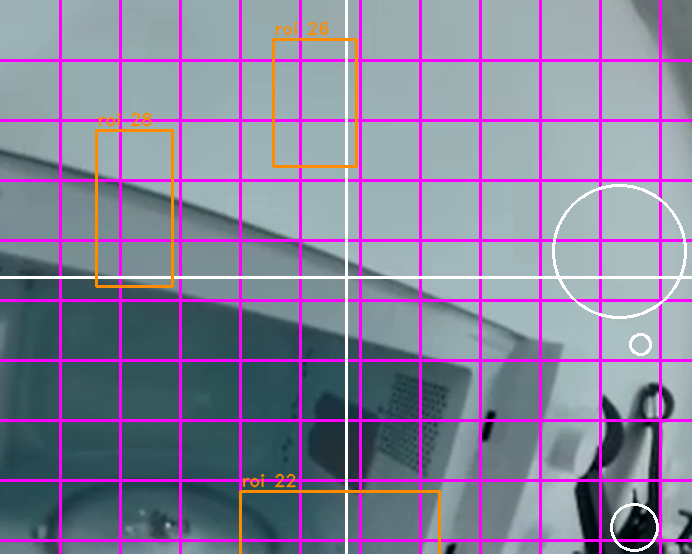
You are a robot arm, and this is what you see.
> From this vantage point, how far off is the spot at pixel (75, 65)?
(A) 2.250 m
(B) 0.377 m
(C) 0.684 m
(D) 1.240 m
B
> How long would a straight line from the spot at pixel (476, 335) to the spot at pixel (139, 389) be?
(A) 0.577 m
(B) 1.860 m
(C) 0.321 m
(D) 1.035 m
C
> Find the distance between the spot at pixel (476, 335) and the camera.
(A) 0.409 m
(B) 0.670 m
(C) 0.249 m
C
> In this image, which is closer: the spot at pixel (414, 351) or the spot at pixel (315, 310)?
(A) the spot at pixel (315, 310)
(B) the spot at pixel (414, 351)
A
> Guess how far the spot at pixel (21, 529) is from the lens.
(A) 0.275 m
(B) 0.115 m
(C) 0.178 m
C
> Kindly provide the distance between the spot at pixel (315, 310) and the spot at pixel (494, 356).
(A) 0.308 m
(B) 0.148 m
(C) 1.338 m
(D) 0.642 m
B
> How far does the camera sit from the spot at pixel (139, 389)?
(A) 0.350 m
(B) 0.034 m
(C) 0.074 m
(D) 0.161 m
A
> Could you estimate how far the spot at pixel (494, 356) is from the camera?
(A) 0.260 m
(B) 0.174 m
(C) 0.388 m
A
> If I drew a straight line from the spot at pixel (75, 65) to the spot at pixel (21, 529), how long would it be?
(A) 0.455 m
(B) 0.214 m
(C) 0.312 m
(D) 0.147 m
A
